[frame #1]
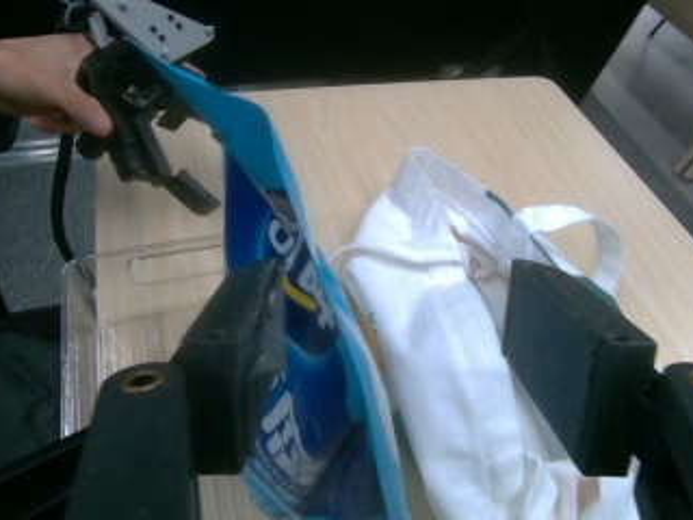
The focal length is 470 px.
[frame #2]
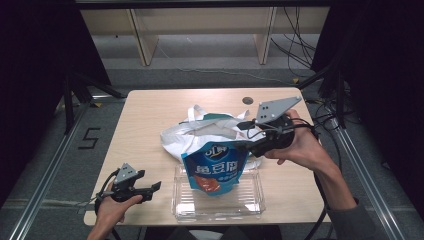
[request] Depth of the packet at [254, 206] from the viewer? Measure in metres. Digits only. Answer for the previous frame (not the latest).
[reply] 0.184
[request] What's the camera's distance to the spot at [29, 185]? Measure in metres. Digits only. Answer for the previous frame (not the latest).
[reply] 1.172
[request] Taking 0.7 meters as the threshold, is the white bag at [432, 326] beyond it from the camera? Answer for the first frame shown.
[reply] no
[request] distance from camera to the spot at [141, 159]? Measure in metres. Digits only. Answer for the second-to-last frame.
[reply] 0.338
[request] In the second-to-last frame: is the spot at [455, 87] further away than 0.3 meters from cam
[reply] yes
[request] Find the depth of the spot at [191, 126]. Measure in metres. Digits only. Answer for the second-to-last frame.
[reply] 0.507
